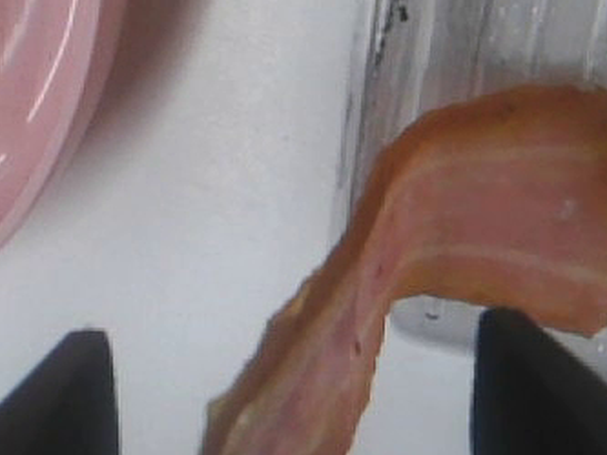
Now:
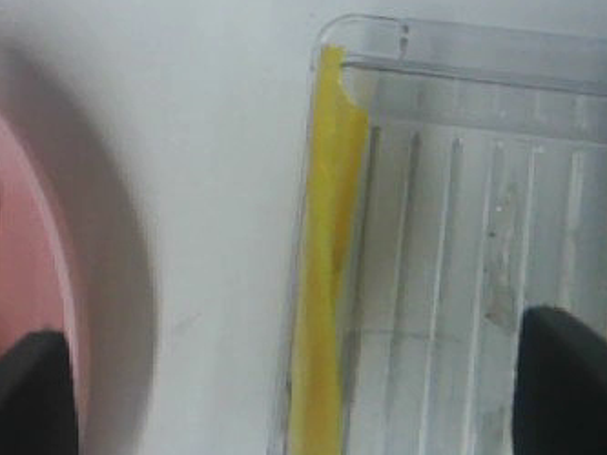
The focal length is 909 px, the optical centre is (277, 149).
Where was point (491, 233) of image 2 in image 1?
out of view
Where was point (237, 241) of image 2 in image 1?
out of view
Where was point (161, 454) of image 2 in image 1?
out of view
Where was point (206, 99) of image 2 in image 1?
out of view
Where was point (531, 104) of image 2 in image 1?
out of view
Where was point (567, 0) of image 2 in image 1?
out of view
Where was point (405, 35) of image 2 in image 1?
out of view
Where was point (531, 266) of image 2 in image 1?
out of view
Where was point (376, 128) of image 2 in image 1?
out of view
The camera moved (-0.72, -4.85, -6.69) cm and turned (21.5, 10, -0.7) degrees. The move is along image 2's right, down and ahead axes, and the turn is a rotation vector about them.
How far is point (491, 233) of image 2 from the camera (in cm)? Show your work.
Match in image 1: out of view, so can't triangulate
Depth by eye ≈ 24.7 cm
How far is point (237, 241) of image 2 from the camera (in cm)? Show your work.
Match in image 1: out of view, so can't triangulate
Depth by eye ≈ 25.4 cm
